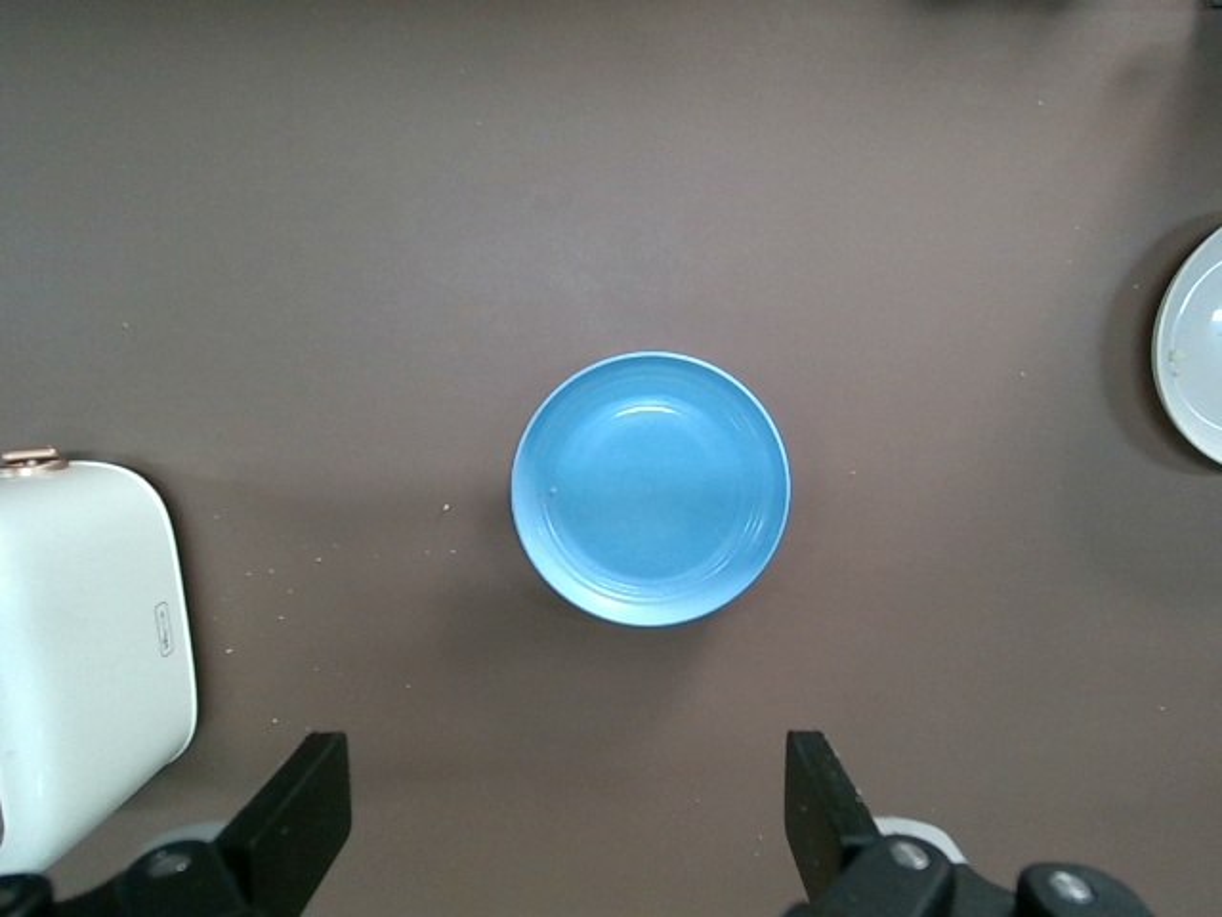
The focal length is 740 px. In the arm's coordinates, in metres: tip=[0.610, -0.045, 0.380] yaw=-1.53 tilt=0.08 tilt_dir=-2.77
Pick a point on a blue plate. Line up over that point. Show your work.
Blue plate: pixel (652, 469)
Going straight down, the gripper lands at: (589, 465)
Offset right in the image ≈ 0.046 m
Offset up in the image ≈ -0.004 m
Image right, in the arm's axes = (cos(yaw), sin(yaw)) = (cos(-1.53), sin(-1.53)) = (0.041, -0.999)
Image up, in the arm's axes = (-sin(yaw), cos(yaw)) = (0.999, 0.041)
Move = offset right × image right + offset up × image up = 0.046 × (0.041, -0.999) + (-0.004) × (0.999, 0.041) = (-0.002, -0.046) m
Target = tip + move = (0.610, -0.045) + (-0.002, -0.046) = (0.608, -0.091) m
Length of the move = √((-0.002)² + (-0.046)²) = 0.046 m
Lined up before the move (within 0.02 m)? 0.046 ≥ 0.02, so no
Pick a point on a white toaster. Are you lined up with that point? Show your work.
White toaster: pixel (96, 639)
Going straight down, the gripper lands at: (589, 465)
Offset right in the image ≈ -0.296 m
Offset up in the image ≈ -0.080 m
Image right, in the arm's axes = (cos(yaw), sin(yaw)) = (cos(-1.53), sin(-1.53)) = (0.041, -0.999)
Image up, in the arm's axes = (-sin(yaw), cos(yaw)) = (0.999, 0.041)
Move = offset right × image right + offset up × image up = -0.296 × (0.041, -0.999) + (-0.080) × (0.999, 0.041) = (-0.092, 0.292) m
Target = tip + move = (0.610, -0.045) + (-0.092, 0.292) = (0.518, 0.247) m
Length of the move = √((-0.092)² + 0.292²) = 0.306 m
Lined up (within 0.02 m)? 0.306 ≥ 0.02, so no
